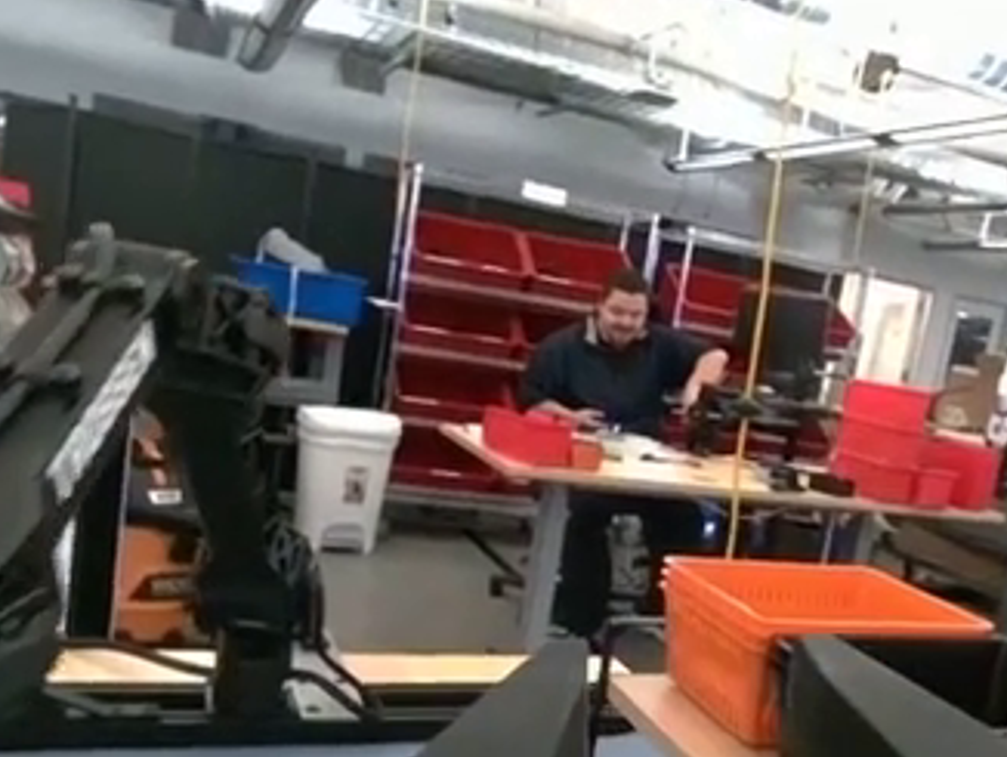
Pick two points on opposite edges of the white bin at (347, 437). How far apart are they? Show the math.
True size ≈ 52.9 cm
Edges: (341, 543), (350, 408)
Apparent size = √((350 - 341)² + (543 - 408)²) = 135 px
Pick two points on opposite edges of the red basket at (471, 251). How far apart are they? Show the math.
True size ≈ 47.3 cm
Edges: (411, 241), (527, 262)
Apparent size = √((527 - 411)² + (262 - 241)²) = 118 px
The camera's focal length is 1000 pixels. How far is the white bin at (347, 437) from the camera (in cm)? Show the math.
Distance = focal length · true size / apparent size = 1000 · 52.9 / 135 = 391.9 cm
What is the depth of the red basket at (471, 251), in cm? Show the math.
Distance = focal length · true size / apparent size = 1000 · 47.3 / 118 = 400.8 cm
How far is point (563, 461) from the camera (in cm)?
256.1
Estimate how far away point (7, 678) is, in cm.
27.8
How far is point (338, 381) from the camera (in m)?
4.02
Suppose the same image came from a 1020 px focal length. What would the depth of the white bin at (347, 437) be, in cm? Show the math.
Distance = focal length · true size / apparent size = 1020 · 52.9 / 135 = 399.7 cm
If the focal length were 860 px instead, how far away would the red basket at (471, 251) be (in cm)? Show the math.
Distance = focal length · true size / apparent size = 860 · 47.3 / 118 = 344.7 cm
